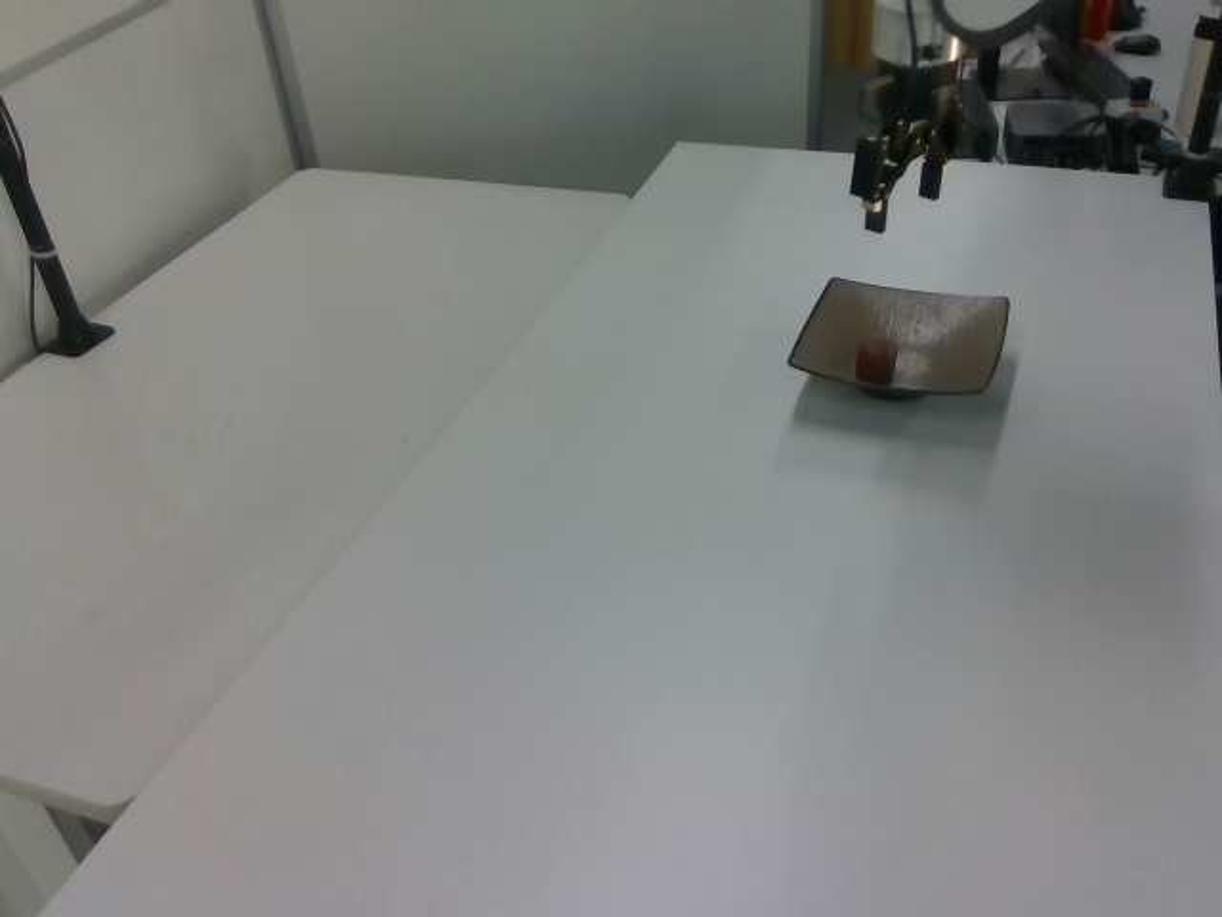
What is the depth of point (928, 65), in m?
1.081
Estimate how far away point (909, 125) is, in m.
1.125
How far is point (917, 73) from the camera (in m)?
1.088
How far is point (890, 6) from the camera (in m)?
1.050
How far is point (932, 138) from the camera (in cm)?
114.9
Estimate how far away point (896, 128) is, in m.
1.119
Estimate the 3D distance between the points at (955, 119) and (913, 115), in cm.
9.8
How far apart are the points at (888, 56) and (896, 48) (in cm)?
1.2
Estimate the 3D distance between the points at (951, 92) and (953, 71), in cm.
2.1
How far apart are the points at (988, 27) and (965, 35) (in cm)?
2.3
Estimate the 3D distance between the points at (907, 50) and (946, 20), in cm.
11.4
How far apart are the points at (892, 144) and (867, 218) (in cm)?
8.0
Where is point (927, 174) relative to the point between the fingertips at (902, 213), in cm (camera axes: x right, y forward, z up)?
2.8, 0.8, 4.1
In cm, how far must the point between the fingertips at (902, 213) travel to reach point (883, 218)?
5.2
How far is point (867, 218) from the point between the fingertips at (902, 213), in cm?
5.7
